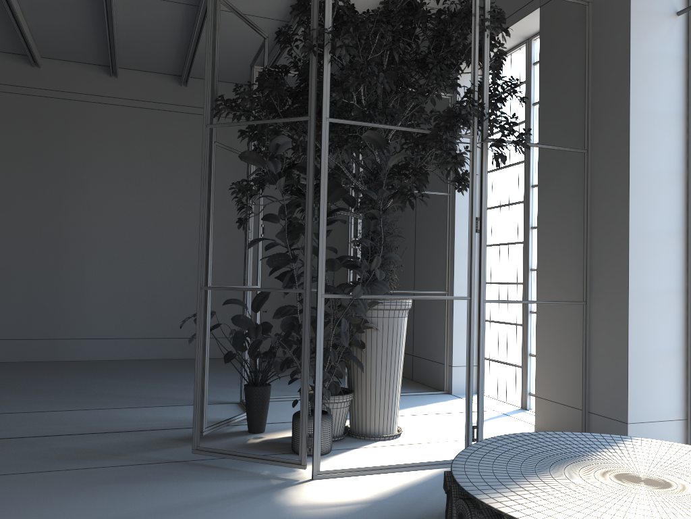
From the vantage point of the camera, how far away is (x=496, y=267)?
259 inches

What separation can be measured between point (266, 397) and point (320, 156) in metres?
2.07

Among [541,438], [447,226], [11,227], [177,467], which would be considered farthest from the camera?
[11,227]

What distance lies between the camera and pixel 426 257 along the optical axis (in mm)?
7374

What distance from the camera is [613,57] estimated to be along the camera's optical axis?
4308 mm

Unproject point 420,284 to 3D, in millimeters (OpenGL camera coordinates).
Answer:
(935, -317, -7501)

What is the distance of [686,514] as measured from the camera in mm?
2281

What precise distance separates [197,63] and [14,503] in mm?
6868

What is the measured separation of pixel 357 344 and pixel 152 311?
17.4ft

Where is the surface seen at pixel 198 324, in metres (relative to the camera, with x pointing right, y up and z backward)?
(-0.99, -0.43, -4.01)

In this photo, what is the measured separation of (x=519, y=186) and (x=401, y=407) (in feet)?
8.46

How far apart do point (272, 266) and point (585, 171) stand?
8.28ft

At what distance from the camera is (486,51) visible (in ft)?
13.8

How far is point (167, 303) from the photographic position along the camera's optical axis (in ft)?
29.7

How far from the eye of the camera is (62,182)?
28.2 ft

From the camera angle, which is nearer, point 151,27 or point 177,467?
point 177,467

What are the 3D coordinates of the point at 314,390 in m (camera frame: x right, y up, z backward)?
(-0.19, -0.81, -3.72)

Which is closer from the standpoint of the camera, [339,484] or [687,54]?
[339,484]

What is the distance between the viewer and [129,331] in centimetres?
886

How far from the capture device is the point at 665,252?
166 inches

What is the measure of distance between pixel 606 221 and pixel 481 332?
4.05 feet

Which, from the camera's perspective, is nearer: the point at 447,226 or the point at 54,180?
the point at 447,226

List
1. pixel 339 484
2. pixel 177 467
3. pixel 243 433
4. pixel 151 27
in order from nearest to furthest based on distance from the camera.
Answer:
pixel 339 484
pixel 177 467
pixel 243 433
pixel 151 27
